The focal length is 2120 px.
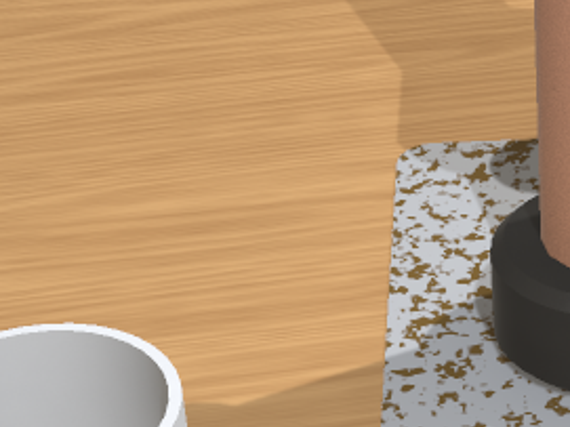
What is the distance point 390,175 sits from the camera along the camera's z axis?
2.395 ft

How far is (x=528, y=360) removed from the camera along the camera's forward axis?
616 millimetres

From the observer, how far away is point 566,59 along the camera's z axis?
0.572 m

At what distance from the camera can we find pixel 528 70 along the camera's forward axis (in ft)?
2.580

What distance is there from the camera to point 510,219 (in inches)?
24.91

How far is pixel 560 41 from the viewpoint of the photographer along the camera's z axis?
571 millimetres
